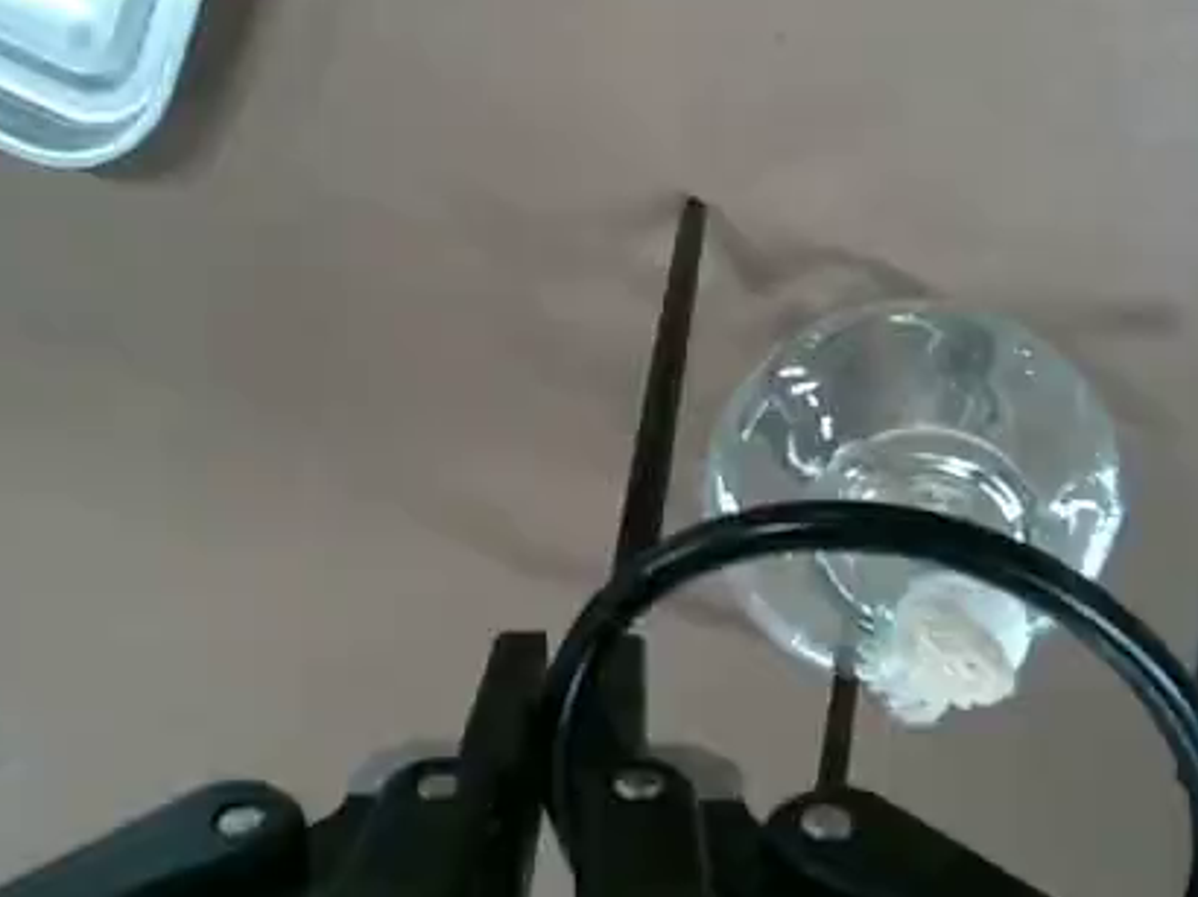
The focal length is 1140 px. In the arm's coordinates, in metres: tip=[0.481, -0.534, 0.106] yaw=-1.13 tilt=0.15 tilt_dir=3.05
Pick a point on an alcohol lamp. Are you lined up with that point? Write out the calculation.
Alcohol lamp: pixel (918, 474)
Where the gripper would land: (639, 434)
Offset right in the picture ≈ 0.055 m
Offset up in the picture ≈ 0.009 m, ignoring height (the point only appears below the landing spot because of the viewpoint)
Picture right, in the arm's axes = (cos(yaw), sin(yaw)) = (cos(-1.13), sin(-1.13)) = (0.427, -0.904)
Picture up, in the arm's axes = (-sin(yaw), cos(yaw)) = (0.904, 0.427)
Move = offset right × picture right + offset up × picture up = 0.055 × (0.427, -0.904) + 0.009 × (0.904, 0.427) = (0.032, -0.046) m
Goal = tip + move = (0.481, -0.534) + (0.032, -0.046) = (0.513, -0.580) m
Length of the move = √(0.032² + (-0.046)²) = 0.056 m
Lined up (within 0.02 m)? 0.056 ≥ 0.02, so no
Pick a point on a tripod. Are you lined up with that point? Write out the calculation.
Tripod: pixel (904, 617)
Where the gripper would land: (639, 434)
Offset right in the picture ≈ 0.045 m
Offset up in the picture ≈ 0.011 m, ignoring height (the point only appears below the landing spot because of the viewpoint)
Picture right, in the arm's axes = (cos(yaw), sin(yaw)) = (cos(-1.13), sin(-1.13)) = (0.427, -0.904)
Picture up, in the arm's axes = (-sin(yaw), cos(yaw)) = (0.904, 0.427)
Move = offset right × picture right + offset up × picture up = 0.045 × (0.427, -0.904) + 0.011 × (0.904, 0.427) = (0.029, -0.036) m
Goal = tip + move = (0.481, -0.534) + (0.029, -0.036) = (0.510, -0.570) m
Length of the move = √(0.029² + (-0.036)²) = 0.046 m
Lined up (within 0.02 m)? 0.046 ≥ 0.02, so no
